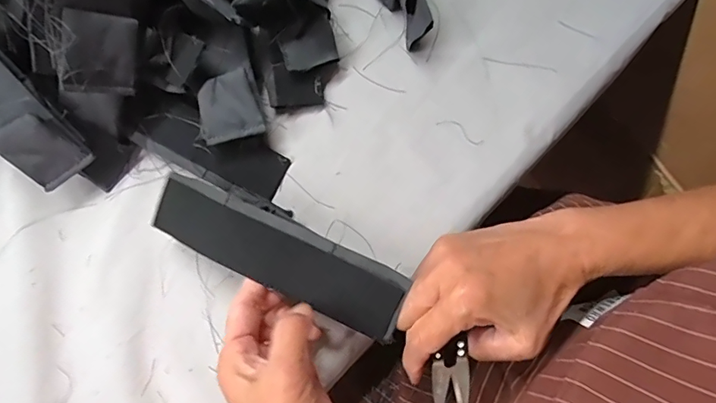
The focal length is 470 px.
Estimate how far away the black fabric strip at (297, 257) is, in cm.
31.3
